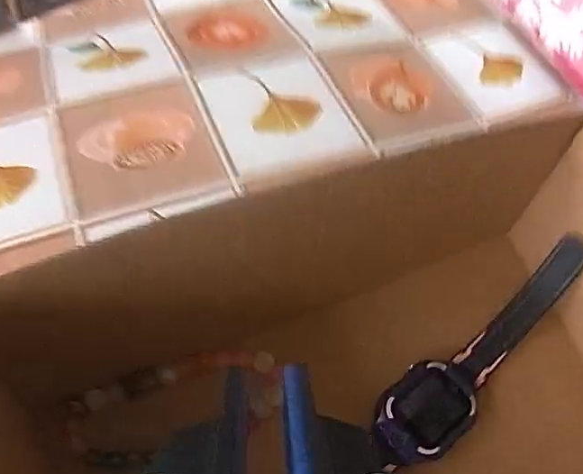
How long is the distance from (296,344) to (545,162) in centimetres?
16.3

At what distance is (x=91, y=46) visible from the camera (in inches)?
15.39

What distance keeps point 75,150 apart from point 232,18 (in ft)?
0.597

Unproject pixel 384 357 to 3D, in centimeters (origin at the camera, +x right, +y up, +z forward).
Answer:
(4.8, -6.2, 27.8)

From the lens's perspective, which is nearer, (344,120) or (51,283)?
(51,283)

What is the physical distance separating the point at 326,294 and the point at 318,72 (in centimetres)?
19.6

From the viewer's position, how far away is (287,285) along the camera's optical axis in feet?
0.811

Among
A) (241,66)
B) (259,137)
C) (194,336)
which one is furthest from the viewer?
(241,66)

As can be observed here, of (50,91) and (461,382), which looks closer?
(461,382)

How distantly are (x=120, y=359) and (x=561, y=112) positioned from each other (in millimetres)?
234

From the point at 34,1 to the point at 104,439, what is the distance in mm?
1254

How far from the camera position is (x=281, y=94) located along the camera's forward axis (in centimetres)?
37.9

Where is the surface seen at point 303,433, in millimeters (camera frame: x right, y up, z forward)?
(2, -35, 94)

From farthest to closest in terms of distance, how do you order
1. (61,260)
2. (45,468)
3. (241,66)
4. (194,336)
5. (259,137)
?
(241,66) > (259,137) > (194,336) > (45,468) > (61,260)

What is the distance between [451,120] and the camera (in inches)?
15.33

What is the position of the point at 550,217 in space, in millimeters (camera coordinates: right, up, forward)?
(151, 12, 298)

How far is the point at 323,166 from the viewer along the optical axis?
198 millimetres

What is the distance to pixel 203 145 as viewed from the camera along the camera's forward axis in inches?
13.47

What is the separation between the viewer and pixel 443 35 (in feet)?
1.465

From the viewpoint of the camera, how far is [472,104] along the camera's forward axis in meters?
0.405

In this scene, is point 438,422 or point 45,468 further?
point 438,422

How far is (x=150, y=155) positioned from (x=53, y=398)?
0.165 m

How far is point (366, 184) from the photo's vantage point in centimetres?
21.4
